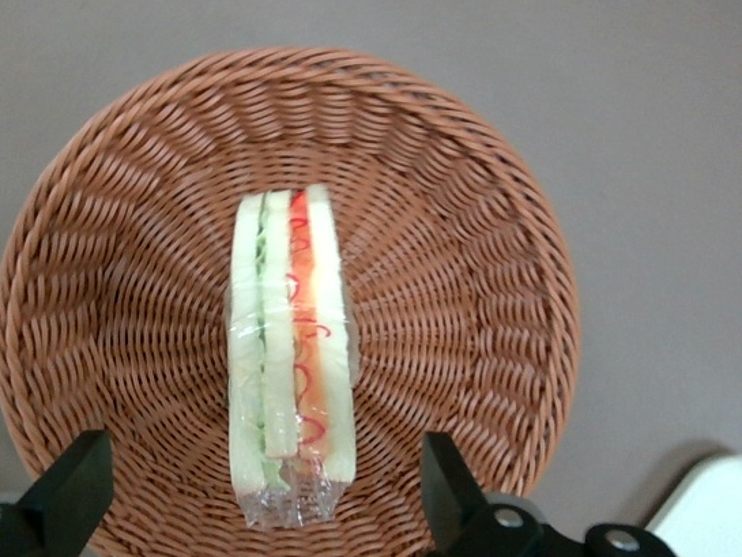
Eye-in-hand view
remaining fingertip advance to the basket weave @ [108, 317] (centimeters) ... 14.2
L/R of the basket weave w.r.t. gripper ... left
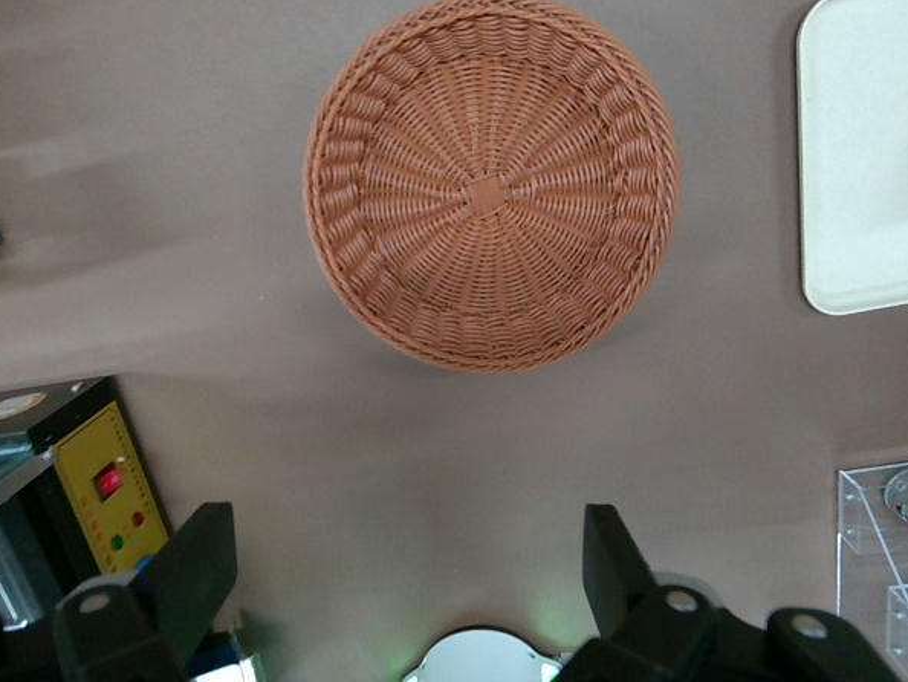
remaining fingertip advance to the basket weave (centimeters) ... 36.1
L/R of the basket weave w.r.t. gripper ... right
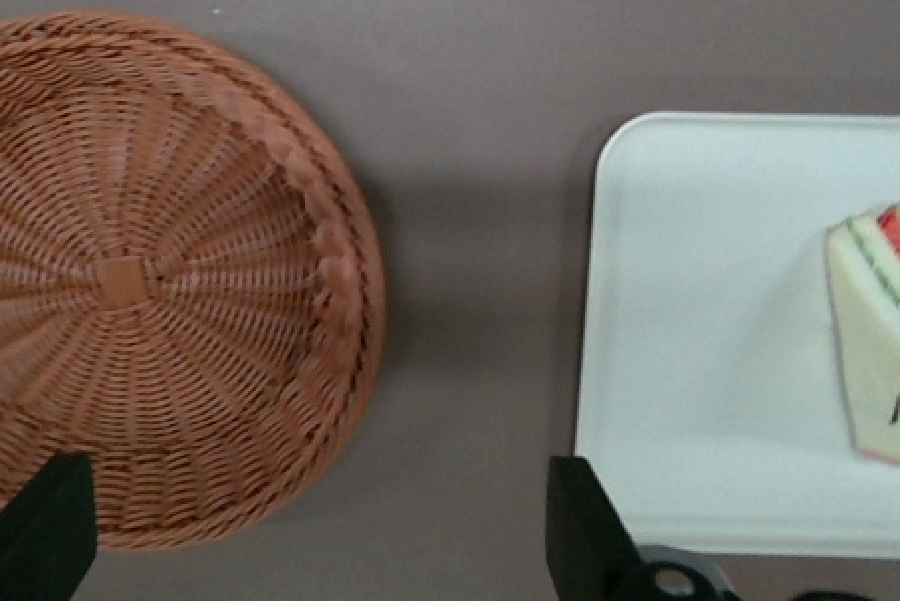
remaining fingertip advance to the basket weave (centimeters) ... 27.6
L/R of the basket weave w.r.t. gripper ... left
